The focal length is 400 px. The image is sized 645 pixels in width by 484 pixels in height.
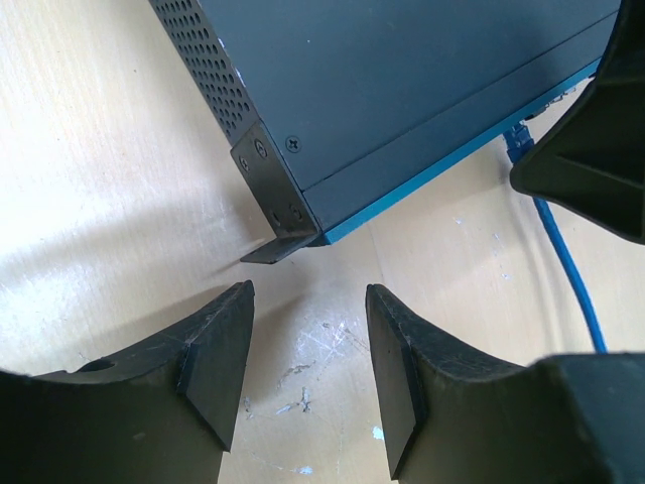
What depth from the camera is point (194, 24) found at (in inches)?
4.95

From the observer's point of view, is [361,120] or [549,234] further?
[549,234]

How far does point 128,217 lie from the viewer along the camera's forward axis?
0.143 meters

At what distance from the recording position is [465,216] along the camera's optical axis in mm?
209

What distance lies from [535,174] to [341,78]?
116 millimetres

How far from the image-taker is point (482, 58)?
15.6 centimetres

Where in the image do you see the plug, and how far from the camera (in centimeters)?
(518,141), 20.3 centimeters

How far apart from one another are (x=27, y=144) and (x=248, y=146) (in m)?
0.073

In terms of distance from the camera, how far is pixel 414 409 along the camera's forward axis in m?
0.070

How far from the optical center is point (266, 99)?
0.123m

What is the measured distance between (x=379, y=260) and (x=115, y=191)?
4.49 inches

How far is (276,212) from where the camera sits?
151mm

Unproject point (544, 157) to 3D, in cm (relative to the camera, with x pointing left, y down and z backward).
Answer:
(-10.2, -4.2, -18.2)

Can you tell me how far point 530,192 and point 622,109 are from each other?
2.44 inches

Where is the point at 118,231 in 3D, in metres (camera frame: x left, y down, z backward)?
(0.075, -0.006, -0.141)

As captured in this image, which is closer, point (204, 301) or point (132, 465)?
point (132, 465)

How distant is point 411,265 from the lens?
0.638ft
